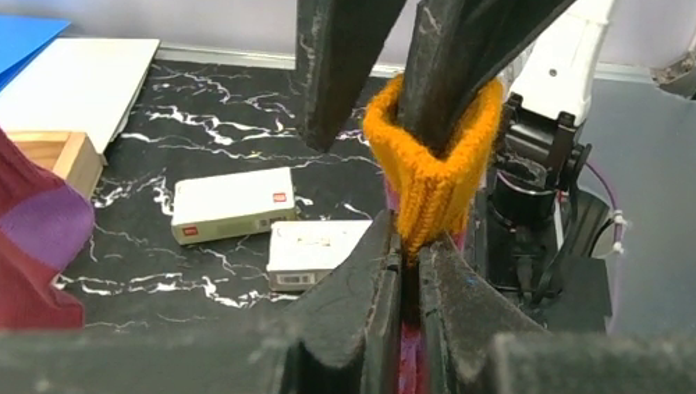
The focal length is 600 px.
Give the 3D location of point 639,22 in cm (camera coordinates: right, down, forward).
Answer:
(37.8, -22.5, 72.7)

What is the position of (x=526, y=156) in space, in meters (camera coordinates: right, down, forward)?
(0.154, -0.035, 0.502)

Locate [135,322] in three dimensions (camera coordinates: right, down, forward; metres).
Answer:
(-0.178, 0.105, 0.545)

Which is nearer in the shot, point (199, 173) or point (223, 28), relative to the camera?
point (199, 173)

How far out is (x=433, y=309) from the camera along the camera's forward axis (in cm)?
8.6

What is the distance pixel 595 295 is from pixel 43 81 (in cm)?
67.2

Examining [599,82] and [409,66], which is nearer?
[409,66]

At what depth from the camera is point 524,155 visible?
0.502m

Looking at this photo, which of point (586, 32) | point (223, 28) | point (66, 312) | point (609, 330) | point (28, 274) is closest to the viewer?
point (28, 274)

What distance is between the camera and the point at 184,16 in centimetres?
82.9

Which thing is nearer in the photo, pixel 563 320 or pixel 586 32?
pixel 586 32

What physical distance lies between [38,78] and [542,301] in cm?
64.1

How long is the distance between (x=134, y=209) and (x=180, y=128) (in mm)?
122

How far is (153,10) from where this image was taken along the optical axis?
0.831 metres

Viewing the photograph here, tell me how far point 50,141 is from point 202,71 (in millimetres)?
218

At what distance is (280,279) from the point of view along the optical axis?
547 millimetres

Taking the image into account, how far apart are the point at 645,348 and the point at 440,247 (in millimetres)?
83

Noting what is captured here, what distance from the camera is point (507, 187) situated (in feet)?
1.828

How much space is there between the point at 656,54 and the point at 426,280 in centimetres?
79.8

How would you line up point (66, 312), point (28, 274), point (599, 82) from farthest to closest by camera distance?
point (599, 82)
point (66, 312)
point (28, 274)

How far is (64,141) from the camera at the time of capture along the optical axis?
625 mm

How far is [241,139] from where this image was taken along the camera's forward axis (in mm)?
695

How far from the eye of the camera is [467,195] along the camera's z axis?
5.01 inches
